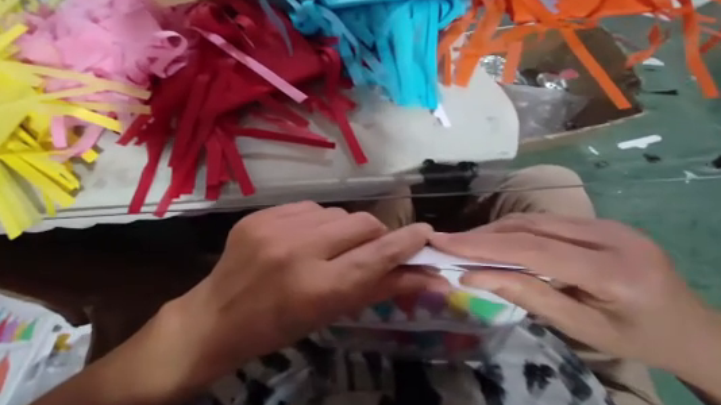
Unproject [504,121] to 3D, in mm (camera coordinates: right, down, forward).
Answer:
(118, -89, 359)

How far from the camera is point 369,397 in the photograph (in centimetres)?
43.5

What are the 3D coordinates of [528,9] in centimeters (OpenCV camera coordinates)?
(14.7, -21.6, 34.6)

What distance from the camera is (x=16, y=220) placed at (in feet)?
1.062

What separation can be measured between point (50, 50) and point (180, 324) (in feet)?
1.013

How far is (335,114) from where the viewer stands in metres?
0.340

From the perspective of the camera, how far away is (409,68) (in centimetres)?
34.3

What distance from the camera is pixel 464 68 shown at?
0.350m

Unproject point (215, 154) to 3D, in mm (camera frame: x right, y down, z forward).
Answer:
(-117, -48, 331)

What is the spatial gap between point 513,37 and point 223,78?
0.257 meters

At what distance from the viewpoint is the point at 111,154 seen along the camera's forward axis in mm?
345

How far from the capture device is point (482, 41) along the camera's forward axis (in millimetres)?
351

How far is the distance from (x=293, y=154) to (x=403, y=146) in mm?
91

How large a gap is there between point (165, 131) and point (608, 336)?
32.9 centimetres

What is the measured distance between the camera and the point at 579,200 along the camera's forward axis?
67.4cm

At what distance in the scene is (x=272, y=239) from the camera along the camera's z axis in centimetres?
22.5
